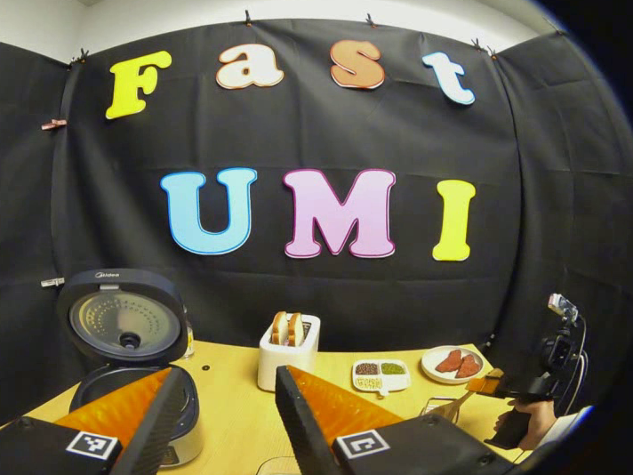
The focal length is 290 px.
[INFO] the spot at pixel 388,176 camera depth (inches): 35
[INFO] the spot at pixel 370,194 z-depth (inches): 35
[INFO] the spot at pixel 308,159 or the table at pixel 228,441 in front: table at pixel 228,441
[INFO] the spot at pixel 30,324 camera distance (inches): 24
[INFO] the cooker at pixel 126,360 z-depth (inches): 17
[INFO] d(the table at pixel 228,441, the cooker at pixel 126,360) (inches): 11
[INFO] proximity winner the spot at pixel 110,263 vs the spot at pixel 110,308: spot at pixel 110,308
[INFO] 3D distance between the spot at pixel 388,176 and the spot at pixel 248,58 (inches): 27
